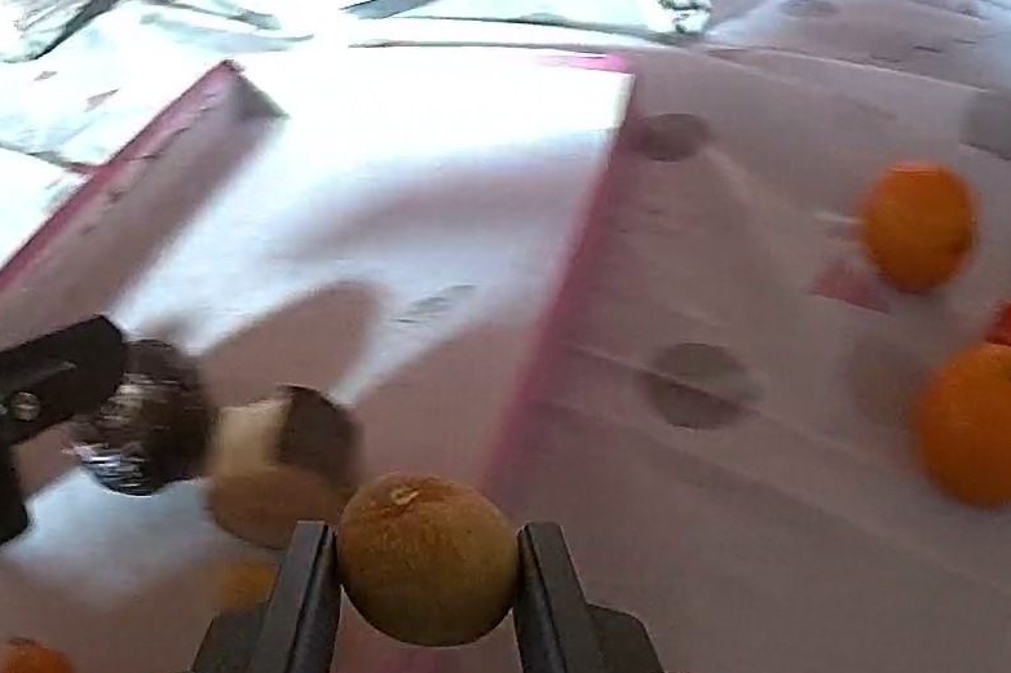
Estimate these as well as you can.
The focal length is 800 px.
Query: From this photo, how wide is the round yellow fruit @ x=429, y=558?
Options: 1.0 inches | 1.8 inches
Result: 1.0 inches
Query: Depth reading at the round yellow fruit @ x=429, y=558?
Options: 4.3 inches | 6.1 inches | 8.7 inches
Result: 4.3 inches
